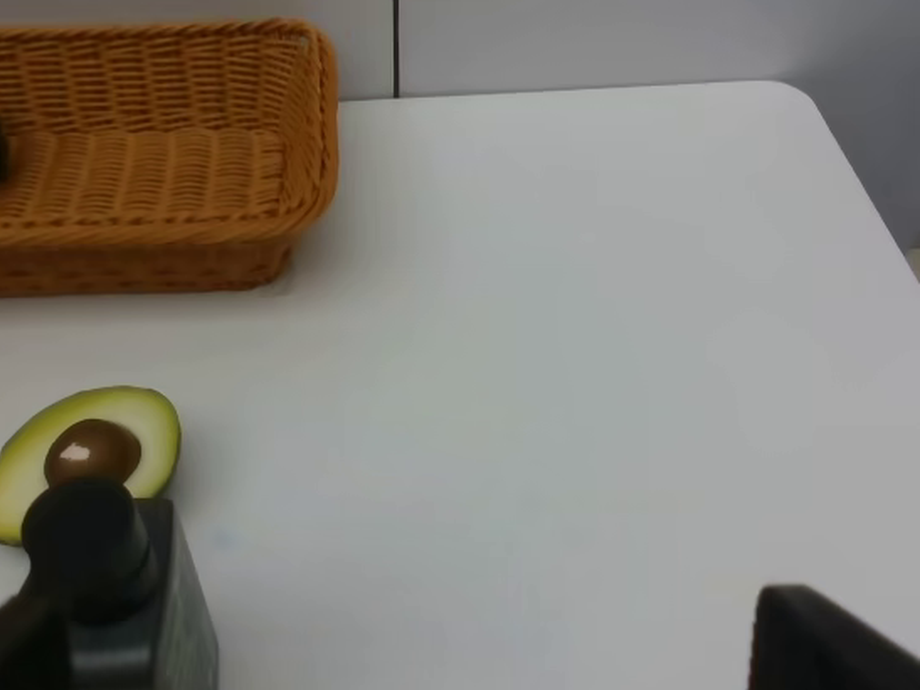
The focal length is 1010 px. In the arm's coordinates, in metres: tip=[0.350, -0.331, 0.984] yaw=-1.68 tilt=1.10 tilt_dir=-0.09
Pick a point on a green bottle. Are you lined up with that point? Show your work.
Green bottle: at (120, 623)
Going straight down, the gripper lands: below the image
Error right in the image ≈ -0.087 m
Error up in the image ≈ 0.091 m
Image right, in the arm's axes = (cos(yaw), sin(yaw)) = (cos(-1.68), sin(-1.68)) = (-0.109, -0.994)
Image up, in the arm's axes = (-sin(yaw), cos(yaw)) = (0.994, -0.109)
Move = error right × image right + error up × image up = -0.087 × (-0.109, -0.994) + 0.091 × (0.994, -0.109) = (0.100, 0.077) m
Target = tip + move = (0.350, -0.331) + (0.100, 0.077) = (0.450, -0.254) m
Distance to move = √(0.100² + 0.077²) = 0.126 m
Lined up (within 0.02 m)? 0.126 ≥ 0.02, so no
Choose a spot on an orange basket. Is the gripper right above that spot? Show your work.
Orange basket: at (180, 229)
Going straight down, the gripper lands: below the image
Error right in the image ≈ -0.105 m
Error up in the image ≈ 0.316 m
Image right, in the arm's axes = (cos(yaw), sin(yaw)) = (cos(-1.68), sin(-1.68)) = (-0.109, -0.994)
Image up, in the arm's axes = (-sin(yaw), cos(yaw)) = (0.994, -0.109)
Move = error right × image right + error up × image up = -0.105 × (-0.109, -0.994) + 0.316 × (0.994, -0.109) = (0.326, 0.070) m
Target = tip + move = (0.350, -0.331) + (0.326, 0.070) = (0.676, -0.261) m
Distance to move = √(0.326² + 0.070²) = 0.333 m
Lined up (within 0.02 m)? 0.333 ≥ 0.02, so no
